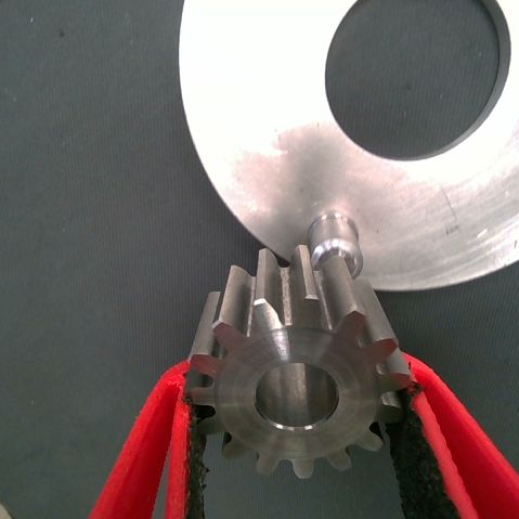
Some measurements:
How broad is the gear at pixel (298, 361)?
4 centimeters

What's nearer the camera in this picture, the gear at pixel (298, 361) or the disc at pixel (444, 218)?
the gear

